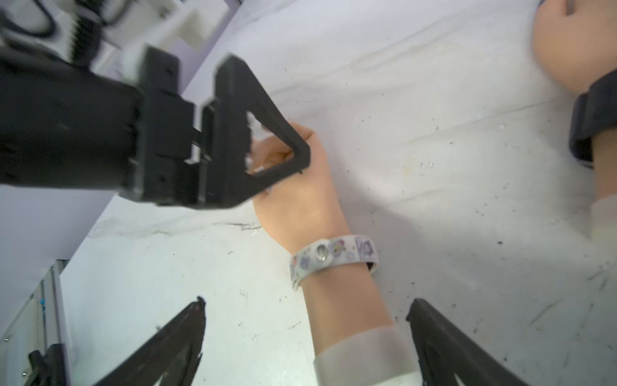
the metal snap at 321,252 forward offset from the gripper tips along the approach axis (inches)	1.8
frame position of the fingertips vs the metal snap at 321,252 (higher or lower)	lower
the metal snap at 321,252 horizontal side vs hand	right
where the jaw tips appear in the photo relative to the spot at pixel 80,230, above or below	below
